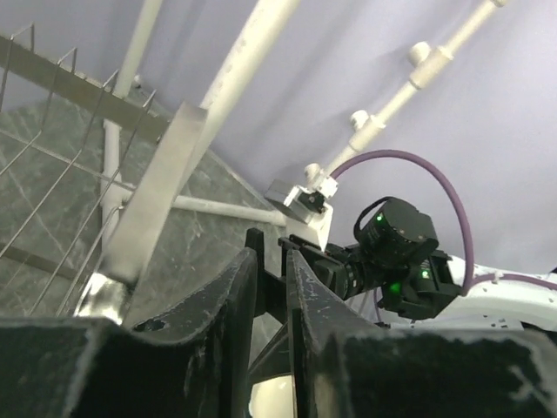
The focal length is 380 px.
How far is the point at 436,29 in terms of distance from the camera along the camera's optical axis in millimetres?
613

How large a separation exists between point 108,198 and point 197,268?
7.59 inches

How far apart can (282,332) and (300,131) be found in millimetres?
558

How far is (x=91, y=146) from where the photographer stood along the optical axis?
71.2 cm

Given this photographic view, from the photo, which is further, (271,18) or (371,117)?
(371,117)

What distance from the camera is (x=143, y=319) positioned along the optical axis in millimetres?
574

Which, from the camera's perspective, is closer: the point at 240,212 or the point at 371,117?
the point at 371,117

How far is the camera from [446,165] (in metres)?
0.706

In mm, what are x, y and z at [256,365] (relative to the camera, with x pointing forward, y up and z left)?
(322, -134, 19)

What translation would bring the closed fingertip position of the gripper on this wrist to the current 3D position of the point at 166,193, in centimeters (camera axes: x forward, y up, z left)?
(4.8, 2.6, 5.5)

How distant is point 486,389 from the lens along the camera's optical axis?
1.20 inches

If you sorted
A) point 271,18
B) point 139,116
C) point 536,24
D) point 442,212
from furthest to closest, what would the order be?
point 442,212 → point 536,24 → point 139,116 → point 271,18

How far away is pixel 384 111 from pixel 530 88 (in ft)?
0.768

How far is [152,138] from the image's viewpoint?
316 millimetres

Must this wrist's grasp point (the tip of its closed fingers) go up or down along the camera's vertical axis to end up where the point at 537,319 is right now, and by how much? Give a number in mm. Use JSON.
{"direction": "down", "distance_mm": 118}

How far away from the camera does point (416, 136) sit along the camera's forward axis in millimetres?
705

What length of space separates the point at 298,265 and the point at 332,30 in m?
0.667

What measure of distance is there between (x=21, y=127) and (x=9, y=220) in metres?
0.195

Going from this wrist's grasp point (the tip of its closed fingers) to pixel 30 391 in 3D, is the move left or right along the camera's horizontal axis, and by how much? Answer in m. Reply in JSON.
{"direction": "left", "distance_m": 0.018}

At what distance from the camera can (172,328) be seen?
72 mm

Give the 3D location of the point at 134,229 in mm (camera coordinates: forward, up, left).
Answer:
(179, -10, 68)

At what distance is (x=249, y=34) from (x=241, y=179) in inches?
24.31

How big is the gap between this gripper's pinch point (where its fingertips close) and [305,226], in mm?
223

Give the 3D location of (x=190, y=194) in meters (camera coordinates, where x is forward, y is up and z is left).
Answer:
(0.772, 0.029, 0.180)

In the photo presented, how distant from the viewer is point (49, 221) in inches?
23.05

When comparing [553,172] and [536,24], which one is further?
[553,172]

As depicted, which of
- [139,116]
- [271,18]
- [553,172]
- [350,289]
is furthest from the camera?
[553,172]
